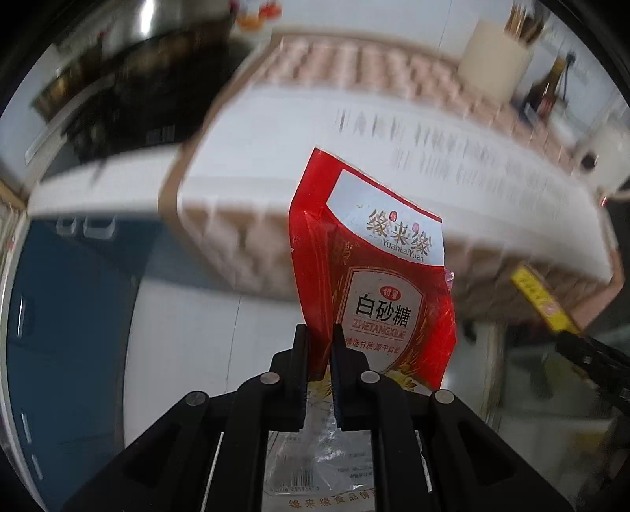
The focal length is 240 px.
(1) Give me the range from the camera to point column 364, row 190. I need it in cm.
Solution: Depth: 15.0cm.
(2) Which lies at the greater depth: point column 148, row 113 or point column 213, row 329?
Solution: Point column 213, row 329.
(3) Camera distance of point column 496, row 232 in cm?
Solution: Around 24.0cm.
